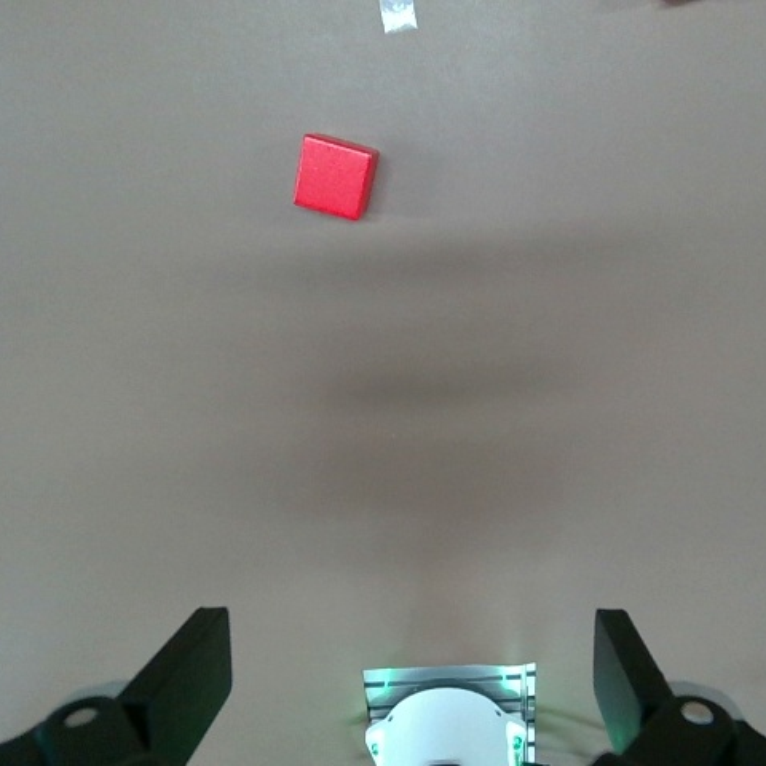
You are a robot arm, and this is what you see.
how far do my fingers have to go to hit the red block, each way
Move 7.3 centimeters to the left, 19.5 centimeters up and 29.2 centimeters forward.
